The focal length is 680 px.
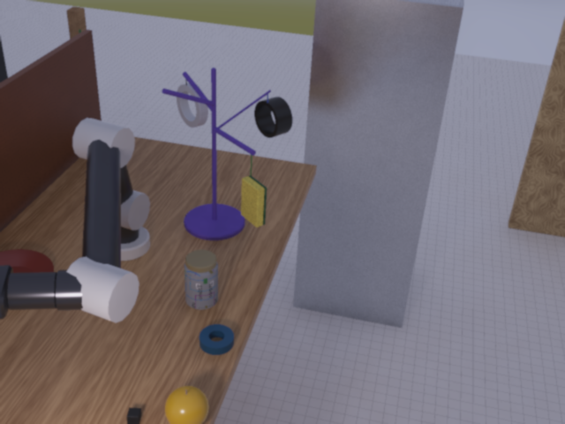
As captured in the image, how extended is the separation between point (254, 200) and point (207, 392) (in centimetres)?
44.2

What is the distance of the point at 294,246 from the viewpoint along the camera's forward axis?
304.8 centimetres

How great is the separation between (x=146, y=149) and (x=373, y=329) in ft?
3.72

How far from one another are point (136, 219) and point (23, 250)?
27.8 cm

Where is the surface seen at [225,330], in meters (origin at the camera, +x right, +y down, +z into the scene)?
(-0.117, 0.245, 1.398)

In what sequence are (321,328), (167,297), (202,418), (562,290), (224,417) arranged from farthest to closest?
(562,290) > (321,328) > (224,417) > (167,297) > (202,418)

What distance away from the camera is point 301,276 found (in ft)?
8.55

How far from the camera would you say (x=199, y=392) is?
1196mm

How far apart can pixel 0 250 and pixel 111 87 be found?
118.28 inches

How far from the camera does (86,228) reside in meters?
1.24

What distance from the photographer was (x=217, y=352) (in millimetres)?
1361

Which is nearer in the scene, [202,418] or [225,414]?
[202,418]

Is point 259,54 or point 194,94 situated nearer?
point 194,94

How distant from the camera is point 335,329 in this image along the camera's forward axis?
2602mm

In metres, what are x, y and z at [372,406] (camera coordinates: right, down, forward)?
(0.303, 0.658, 2.292)

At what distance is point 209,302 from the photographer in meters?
1.47

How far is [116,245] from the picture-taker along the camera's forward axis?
1219mm
